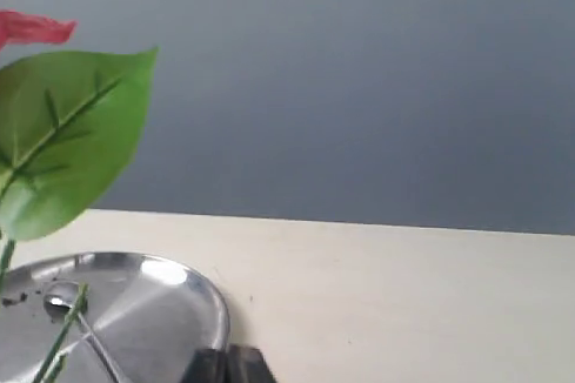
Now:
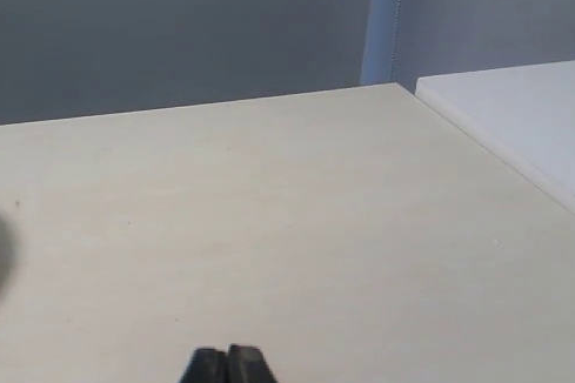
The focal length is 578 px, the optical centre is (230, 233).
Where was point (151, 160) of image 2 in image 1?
[375, 280]
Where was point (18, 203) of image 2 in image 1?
[252, 299]
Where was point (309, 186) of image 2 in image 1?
[543, 347]
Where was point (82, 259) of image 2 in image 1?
[304, 370]
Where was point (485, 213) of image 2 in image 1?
out of view
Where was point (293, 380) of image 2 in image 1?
out of view
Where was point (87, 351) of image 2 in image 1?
out of view
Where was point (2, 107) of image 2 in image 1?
[240, 191]
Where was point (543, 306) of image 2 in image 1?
out of view
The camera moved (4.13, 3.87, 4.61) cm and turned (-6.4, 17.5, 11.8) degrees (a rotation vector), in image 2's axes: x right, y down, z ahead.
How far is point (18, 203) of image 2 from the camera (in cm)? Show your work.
In image 1: (252, 299)
Lens distortion: small
With the camera's turn undone = (252, 299) rotated by (6.4, -17.5, -11.8) degrees = (80, 248)
Shift in x = 80 - 18 = 62 px
Pixels from centre = 80 - 230 = -150 px
Depth = (focal length * move right - pixels from centre * move ahead) / shift = (578 * 4.13 - (-150) * 4.61) / 62 = (2387.14 - (-691.5)) / 62 = 3078.64 / 62 = 49.7 cm
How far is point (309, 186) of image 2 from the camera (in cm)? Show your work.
In image 1: (543, 347)
Lens distortion: small
With the camera's turn undone = (543, 347) rotated by (6.4, -17.5, -11.8) degrees = (349, 231)
Shift in y = 231 - 186 = 45 px
Pixels from centre = 231 - 233 = -2 px
Depth = (focal length * move down - pixels from centre * move ahead) / shift = (578 * 3.87 - (-2) * 4.61) / 45 = (2236.86 - (-9.22)) / 45 = 2246.08 / 45 = 49.9 cm
